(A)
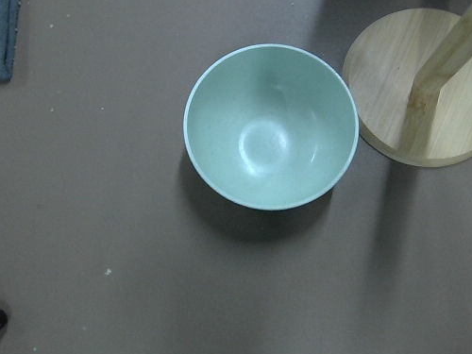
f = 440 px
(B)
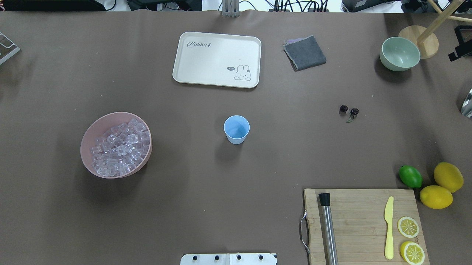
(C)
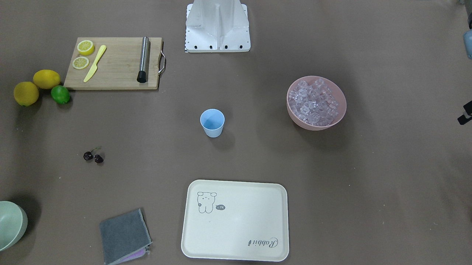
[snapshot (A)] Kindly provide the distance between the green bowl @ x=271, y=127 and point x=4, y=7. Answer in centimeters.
The distance is about 27.5 cm.
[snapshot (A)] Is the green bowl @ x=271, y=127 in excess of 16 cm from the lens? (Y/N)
Y.
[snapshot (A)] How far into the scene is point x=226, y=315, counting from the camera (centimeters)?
It's about 35.9 cm away.
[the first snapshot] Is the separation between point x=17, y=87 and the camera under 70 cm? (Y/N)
Y.
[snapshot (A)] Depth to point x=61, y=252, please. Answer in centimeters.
Point x=61, y=252 sits about 37.8 cm away.
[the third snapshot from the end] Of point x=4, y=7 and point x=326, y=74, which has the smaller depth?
Should be point x=326, y=74.
